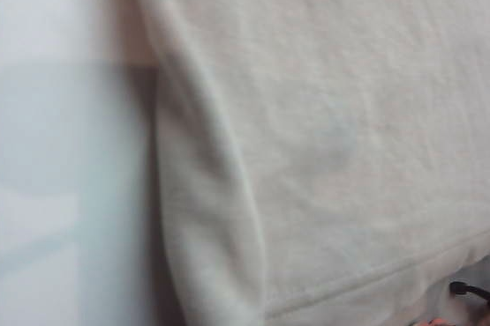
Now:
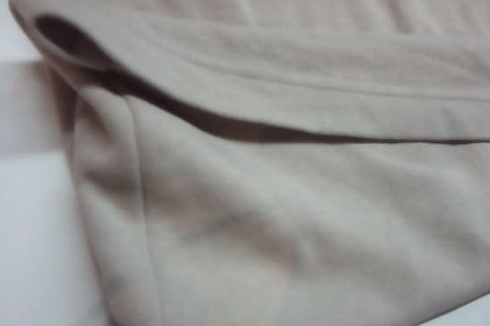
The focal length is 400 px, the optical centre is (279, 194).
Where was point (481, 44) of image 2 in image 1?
out of view
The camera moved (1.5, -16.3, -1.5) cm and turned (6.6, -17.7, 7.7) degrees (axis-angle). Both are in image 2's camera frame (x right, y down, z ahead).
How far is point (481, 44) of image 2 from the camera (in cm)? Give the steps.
In image 1: out of view, so can't triangulate
Estimated depth ≈ 20.2 cm
